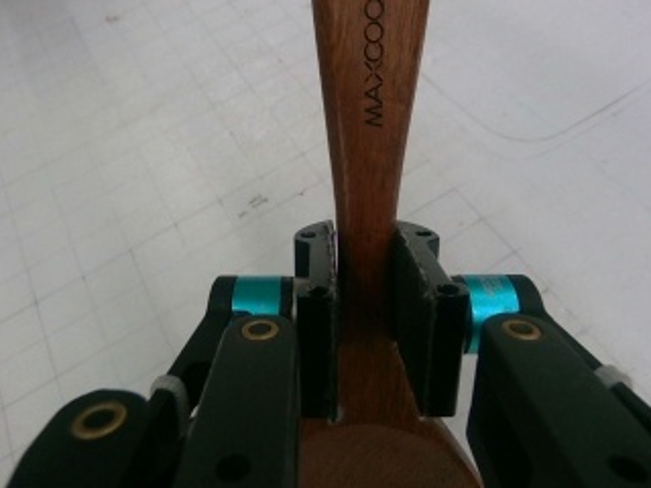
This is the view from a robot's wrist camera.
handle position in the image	[365, 184]
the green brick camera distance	Green brick not visible
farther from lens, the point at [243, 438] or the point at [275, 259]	The point at [275, 259]
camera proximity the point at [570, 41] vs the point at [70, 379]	The point at [70, 379]
